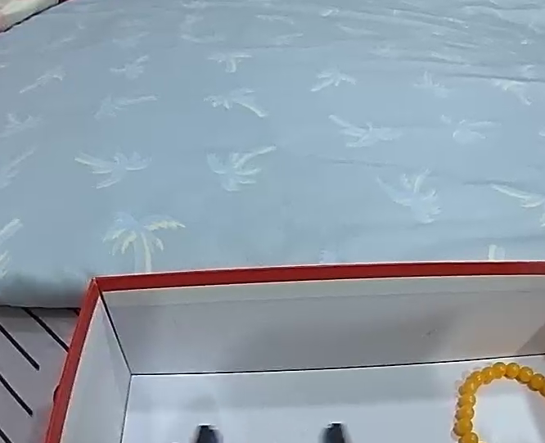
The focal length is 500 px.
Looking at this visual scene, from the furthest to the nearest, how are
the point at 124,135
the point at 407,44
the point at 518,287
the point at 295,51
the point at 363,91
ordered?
the point at 407,44, the point at 295,51, the point at 363,91, the point at 124,135, the point at 518,287

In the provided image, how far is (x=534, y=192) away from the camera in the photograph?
0.972 feet

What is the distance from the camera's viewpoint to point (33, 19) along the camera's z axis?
65.0 cm

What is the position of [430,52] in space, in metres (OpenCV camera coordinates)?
(0.165, -0.184, 0.500)

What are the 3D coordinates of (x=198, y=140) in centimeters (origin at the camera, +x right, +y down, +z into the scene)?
(-4.9, -5.5, 33.2)

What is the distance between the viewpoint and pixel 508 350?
228mm

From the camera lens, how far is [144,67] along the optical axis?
0.444 metres

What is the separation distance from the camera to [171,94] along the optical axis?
392 millimetres

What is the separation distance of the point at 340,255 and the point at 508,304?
8.5 cm

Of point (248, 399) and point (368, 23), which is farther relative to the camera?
point (368, 23)

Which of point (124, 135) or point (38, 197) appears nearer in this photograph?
point (38, 197)

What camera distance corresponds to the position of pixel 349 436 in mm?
202

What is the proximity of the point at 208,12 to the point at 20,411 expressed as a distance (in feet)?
1.726

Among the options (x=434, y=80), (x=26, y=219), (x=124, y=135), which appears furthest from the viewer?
(x=434, y=80)

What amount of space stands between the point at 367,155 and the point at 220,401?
183 mm

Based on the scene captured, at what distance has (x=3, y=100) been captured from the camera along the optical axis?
16.16 inches

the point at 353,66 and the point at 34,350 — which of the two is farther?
the point at 353,66

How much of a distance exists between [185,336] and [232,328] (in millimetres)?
22

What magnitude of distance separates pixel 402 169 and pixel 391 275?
130 mm

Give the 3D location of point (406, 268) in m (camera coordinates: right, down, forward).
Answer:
(0.054, 0.018, 0.199)

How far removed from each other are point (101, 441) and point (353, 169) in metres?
0.211

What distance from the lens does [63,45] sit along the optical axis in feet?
1.708

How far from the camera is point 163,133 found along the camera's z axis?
0.341 meters
